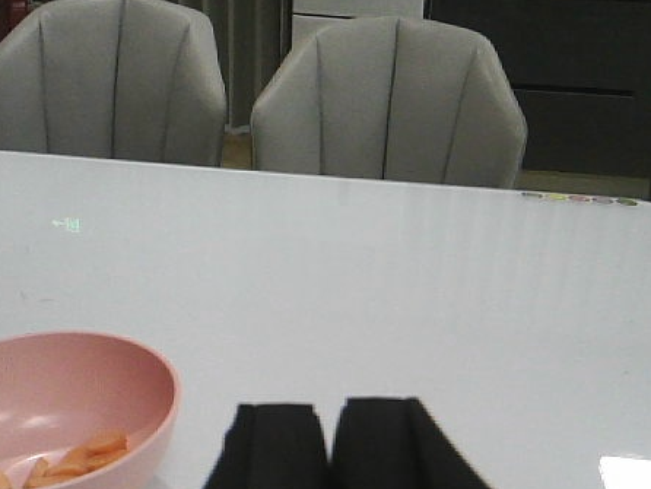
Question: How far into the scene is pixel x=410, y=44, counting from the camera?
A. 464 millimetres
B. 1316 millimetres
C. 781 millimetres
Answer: B.

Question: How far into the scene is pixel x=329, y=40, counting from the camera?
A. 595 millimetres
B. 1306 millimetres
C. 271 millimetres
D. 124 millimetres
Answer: B.

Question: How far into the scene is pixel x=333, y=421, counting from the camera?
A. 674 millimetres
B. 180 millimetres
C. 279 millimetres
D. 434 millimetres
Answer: D.

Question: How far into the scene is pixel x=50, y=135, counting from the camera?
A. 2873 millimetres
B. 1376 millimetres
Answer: B.

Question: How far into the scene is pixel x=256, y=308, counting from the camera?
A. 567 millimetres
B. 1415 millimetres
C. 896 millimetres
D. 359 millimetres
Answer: A.

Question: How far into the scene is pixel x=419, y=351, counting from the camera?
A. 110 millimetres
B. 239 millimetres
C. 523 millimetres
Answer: C.

